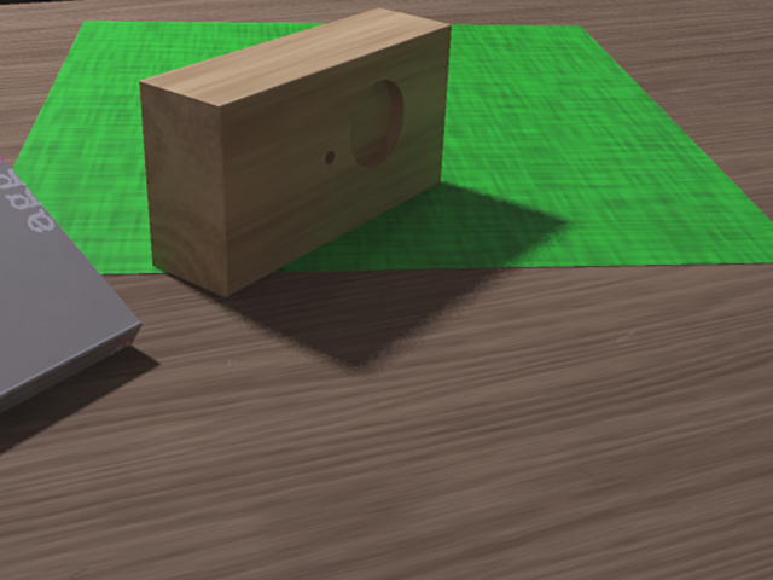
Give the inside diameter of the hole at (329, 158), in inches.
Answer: About 0.2 inches
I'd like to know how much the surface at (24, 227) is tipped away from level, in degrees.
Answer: About 32°
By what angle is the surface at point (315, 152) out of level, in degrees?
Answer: About 90°
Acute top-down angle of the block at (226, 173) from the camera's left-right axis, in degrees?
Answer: About 54°
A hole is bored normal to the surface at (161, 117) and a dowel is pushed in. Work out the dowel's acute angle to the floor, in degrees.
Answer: About 0°
